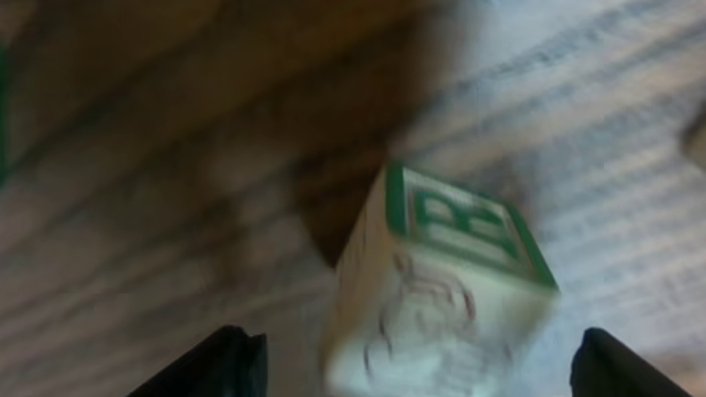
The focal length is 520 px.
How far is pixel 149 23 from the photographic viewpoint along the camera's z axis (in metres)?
0.092

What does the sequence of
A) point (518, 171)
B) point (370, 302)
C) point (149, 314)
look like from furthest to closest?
1. point (149, 314)
2. point (518, 171)
3. point (370, 302)

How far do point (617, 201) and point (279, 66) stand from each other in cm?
7.3

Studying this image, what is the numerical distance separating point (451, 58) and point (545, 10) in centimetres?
1.8

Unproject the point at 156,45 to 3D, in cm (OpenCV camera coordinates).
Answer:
(-3.4, -2.7, 9.4)

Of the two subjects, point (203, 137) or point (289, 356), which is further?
point (289, 356)

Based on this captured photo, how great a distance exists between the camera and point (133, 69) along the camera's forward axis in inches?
3.77

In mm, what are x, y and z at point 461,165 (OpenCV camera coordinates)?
(21, -7, 101)

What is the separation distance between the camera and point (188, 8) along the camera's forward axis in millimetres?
91

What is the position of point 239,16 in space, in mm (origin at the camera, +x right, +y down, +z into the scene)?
(-19, -32, 91)

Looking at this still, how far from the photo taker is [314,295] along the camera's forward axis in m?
0.116

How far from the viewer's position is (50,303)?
0.396 feet

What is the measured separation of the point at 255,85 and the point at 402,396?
0.060 m

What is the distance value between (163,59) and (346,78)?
0.033 meters

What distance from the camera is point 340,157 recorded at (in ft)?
0.332

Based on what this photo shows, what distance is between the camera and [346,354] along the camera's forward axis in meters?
0.083

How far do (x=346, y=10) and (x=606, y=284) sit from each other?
81mm

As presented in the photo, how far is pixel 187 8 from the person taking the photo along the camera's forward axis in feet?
0.297

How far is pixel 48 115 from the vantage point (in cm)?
10.1

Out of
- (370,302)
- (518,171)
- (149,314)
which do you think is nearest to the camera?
(370,302)

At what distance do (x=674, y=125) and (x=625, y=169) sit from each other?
12 mm

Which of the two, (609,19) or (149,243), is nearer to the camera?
(609,19)

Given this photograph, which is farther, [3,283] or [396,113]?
[3,283]
